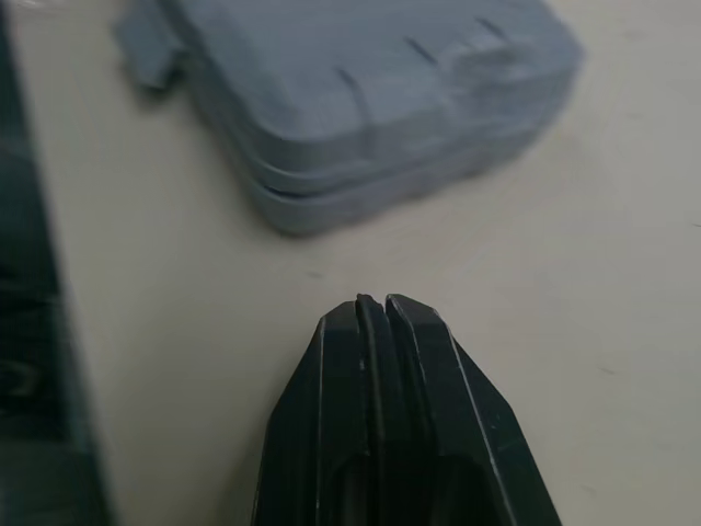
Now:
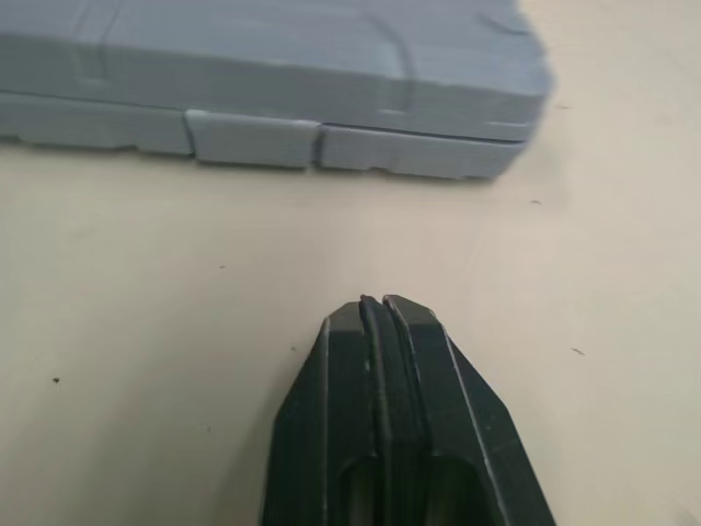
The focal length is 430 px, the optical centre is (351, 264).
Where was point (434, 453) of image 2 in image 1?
on the gripper
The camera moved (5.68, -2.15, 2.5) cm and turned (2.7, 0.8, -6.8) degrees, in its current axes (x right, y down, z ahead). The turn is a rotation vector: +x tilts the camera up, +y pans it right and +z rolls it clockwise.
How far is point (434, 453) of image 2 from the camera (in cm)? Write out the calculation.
In image 1: it moves with the camera, so can't triangulate
Depth ≈ 5.5 cm
